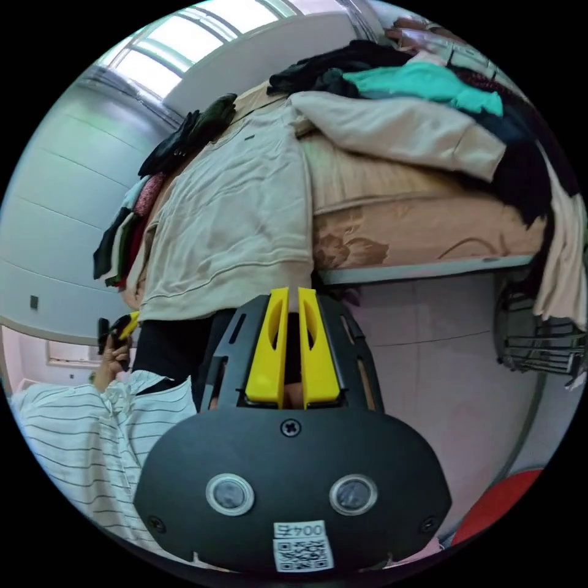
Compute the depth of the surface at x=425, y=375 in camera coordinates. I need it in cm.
68.5 cm
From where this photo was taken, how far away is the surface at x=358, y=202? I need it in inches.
10.5 in
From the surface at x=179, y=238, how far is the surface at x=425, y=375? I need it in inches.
49.0 in
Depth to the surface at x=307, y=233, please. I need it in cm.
29.0 cm
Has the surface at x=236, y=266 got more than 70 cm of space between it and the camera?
no
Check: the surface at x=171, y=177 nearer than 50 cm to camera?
no
